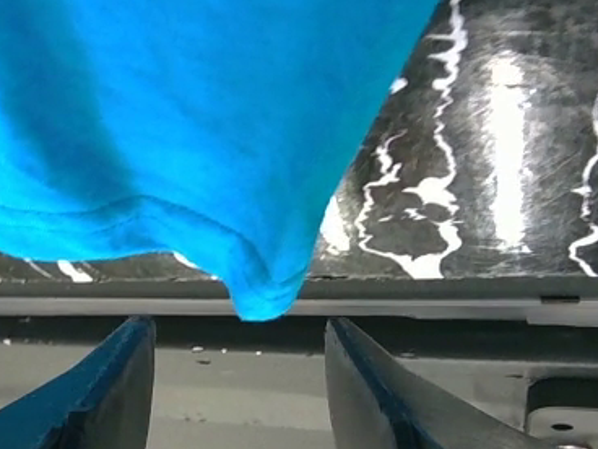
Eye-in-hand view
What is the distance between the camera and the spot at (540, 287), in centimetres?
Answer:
18.8 centimetres.
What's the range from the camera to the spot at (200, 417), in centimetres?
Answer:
27.5 centimetres.
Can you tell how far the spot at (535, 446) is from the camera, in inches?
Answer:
3.1 inches.
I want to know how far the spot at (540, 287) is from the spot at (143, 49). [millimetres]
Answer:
134 millimetres.
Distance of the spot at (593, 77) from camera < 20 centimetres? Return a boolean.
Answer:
True
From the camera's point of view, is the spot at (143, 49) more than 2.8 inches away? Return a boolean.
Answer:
True
